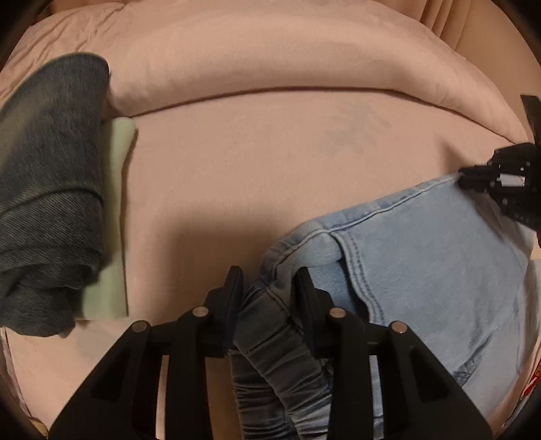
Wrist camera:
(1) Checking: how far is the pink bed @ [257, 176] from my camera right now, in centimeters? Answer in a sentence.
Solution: That's 14.5cm.
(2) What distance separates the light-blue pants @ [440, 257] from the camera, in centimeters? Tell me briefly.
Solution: 12.4cm.
